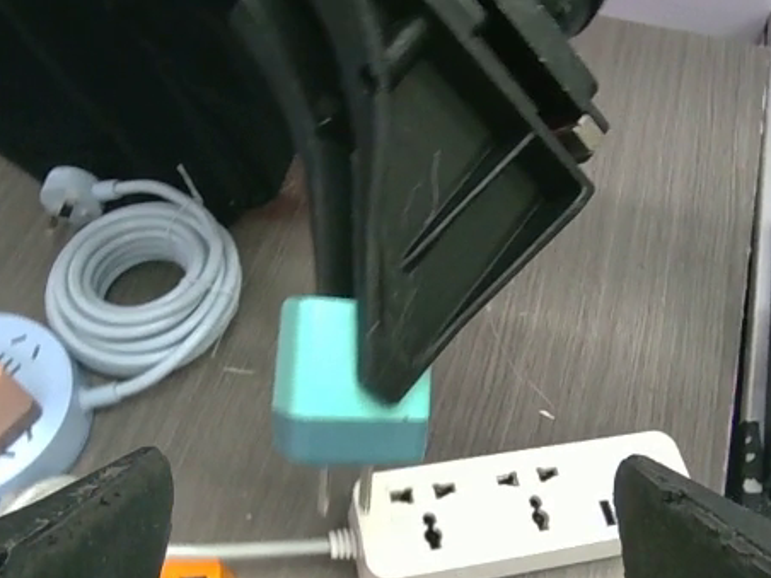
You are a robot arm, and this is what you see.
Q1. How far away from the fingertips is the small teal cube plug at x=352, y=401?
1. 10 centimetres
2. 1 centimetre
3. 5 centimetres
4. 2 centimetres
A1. 3

